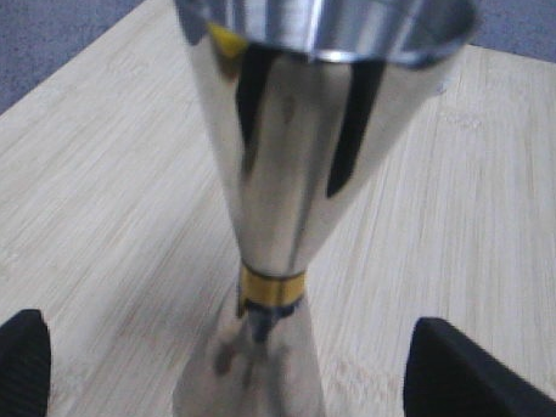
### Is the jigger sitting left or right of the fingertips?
Right

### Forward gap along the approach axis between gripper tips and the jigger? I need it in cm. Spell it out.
Two centimetres

